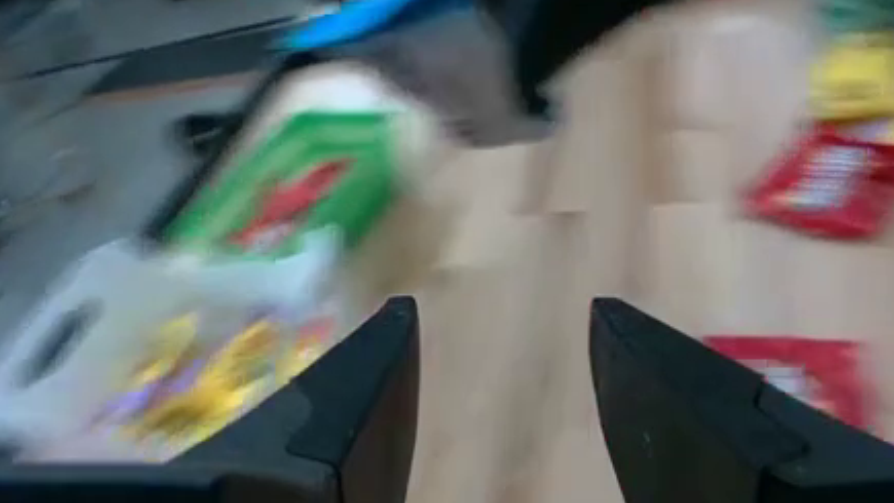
**Tell me the gap between the fingertips and the yellow packet at (862, 81).**
Distance is 406 millimeters.

**In the left-right direction, how far is the red packet at (831, 189) from the fingers?**
201 millimeters to the right, approximately.

**Compute the distance along the gripper's forward axis from the finger tips to the red packet at (831, 189).**
Something like 250 millimeters.

